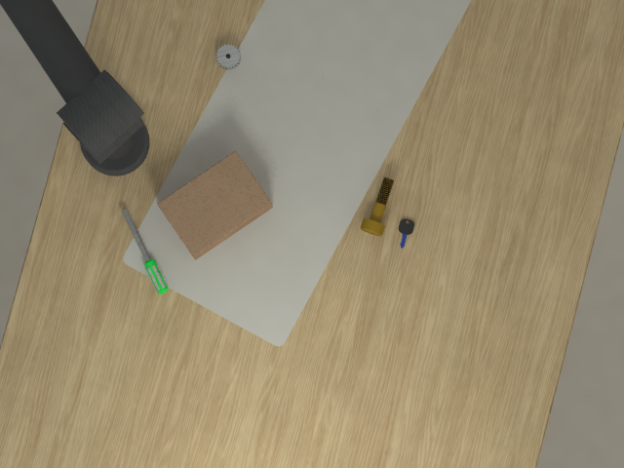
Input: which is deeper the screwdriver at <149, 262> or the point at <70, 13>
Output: the point at <70, 13>
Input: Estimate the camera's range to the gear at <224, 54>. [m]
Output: approximately 2.83 m
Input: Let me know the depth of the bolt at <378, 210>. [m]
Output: approximately 2.81 m
